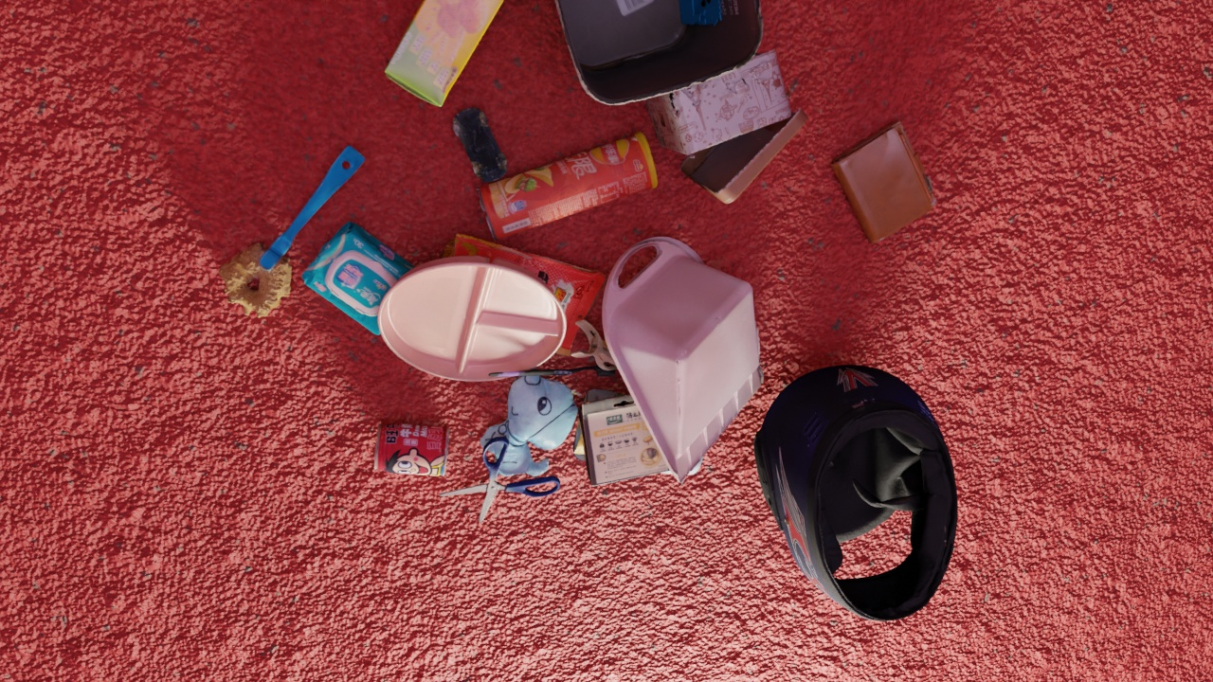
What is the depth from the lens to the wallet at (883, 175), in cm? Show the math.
Opposite edges: (864, 140), (906, 226)
Real span across the line of sight ≈ 12.7 cm
Apparent span = √((906 − 864)² + (226 − 140)²) = 96 px
Focal length ≈ 870 px
Distance = focal length × real span ÷ apparent span = 870 × 12.7 ÷ 96 = 115.1 cm
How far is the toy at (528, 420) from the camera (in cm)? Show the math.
Opposite edges: (556, 381), (502, 475)
Real span across the line of sight ≈ 14.9 cm
Apparent span = √((556 − 502)² + (475 − 381)²) = 108 px
Distance = focal length × real span ÷ apparent span = 870 × 14.9 ÷ 108 = 120.0 cm
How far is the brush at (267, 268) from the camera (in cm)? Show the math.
Opposite edges: (226, 293), (365, 158)
Real span across the line of sight ≈ 23.2 cm
Apparent span = √((365 − 226)² + (293 − 158)²) = 194 px
Distance = focal length × real span ÷ apparent span = 870 × 23.2 ÷ 194 = 104.0 cm
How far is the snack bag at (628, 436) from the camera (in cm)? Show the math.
Opposite edges: (573, 453), (662, 454)
Real span across the line of sight ≈ 12.6 cm
Apparent span = √((662 − 573)² + (454 − 453)²) = 89 px
Distance = focal length × real span ÷ apparent span = 870 × 12.6 ÷ 89 = 123.2 cm
